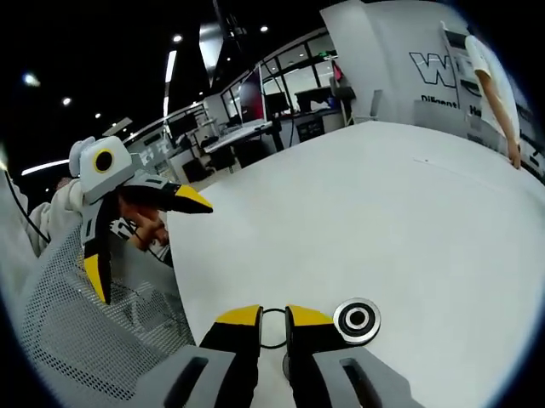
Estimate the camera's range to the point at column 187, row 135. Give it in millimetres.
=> I'd estimate 2354 millimetres.
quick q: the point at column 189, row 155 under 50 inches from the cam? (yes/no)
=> no
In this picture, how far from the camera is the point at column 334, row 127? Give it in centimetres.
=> Approximately 188 centimetres.
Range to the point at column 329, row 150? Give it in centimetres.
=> 51 centimetres from the camera.
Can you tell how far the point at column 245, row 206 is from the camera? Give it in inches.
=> It's about 14 inches away.
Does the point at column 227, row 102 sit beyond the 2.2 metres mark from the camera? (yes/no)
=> yes
